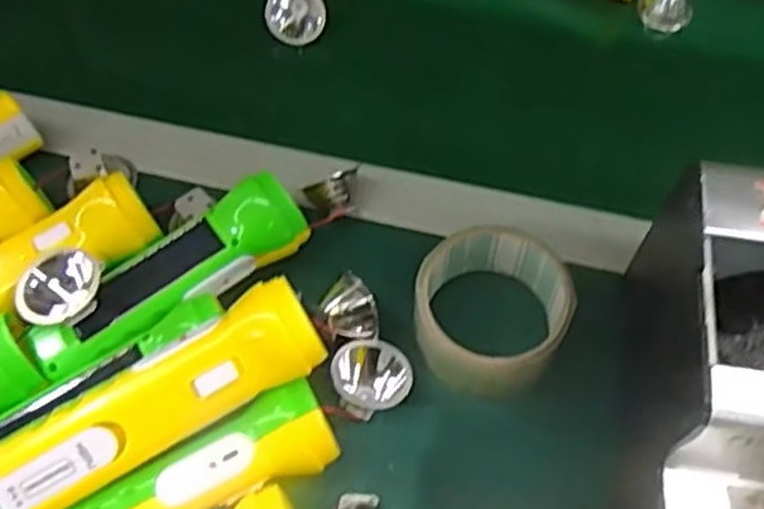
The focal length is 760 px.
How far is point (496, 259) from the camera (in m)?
0.409
